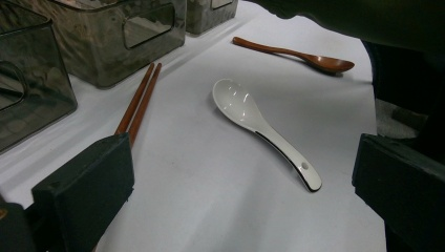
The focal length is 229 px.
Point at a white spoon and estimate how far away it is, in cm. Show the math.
Location: (262, 130)
Endpoints: (215, 82), (320, 187)
Size in the image = sqrt((320 - 215)^2 + (187 - 82)^2) = 148 px
Physical size ≈ 13.4 cm
Distance from the camera = focal length * physical size / size in the image = 229 * 13.4 / 148 = 20.7 cm
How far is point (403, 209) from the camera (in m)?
0.069
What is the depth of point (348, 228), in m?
0.165
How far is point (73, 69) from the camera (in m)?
0.227
